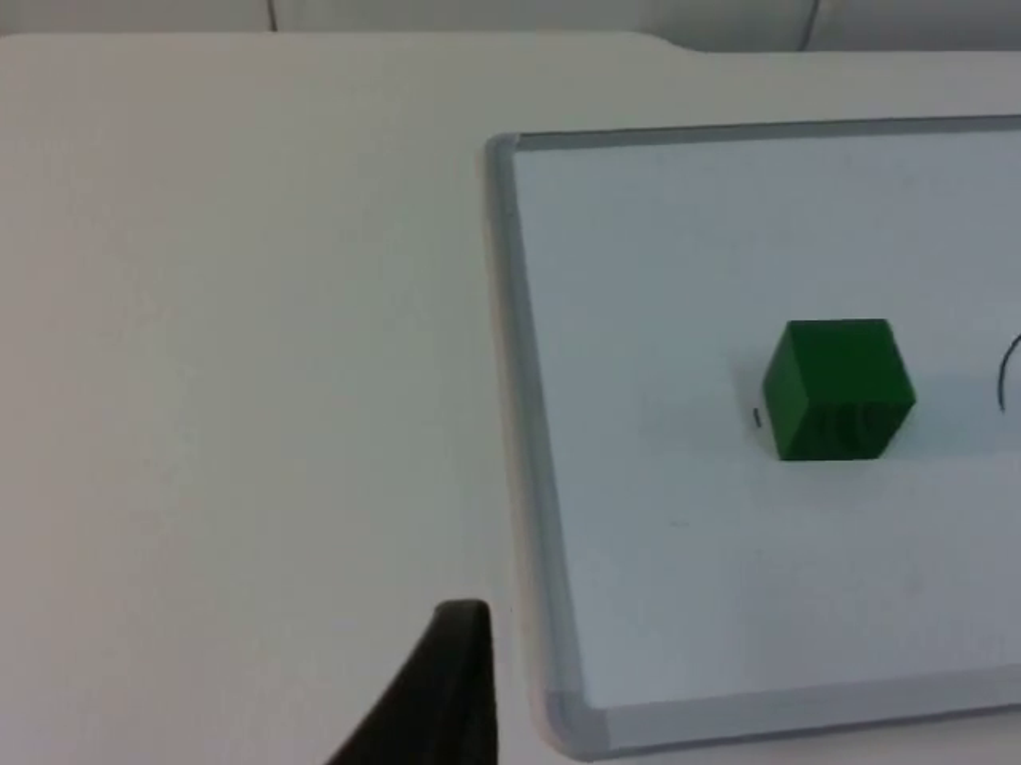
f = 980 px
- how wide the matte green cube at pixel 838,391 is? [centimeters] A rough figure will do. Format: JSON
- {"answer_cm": 7}
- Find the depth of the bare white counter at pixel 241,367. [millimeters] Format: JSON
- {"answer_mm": 500}
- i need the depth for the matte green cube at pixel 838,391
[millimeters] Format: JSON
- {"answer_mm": 437}
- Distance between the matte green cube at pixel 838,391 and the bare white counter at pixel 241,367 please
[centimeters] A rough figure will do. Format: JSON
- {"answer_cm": 29}
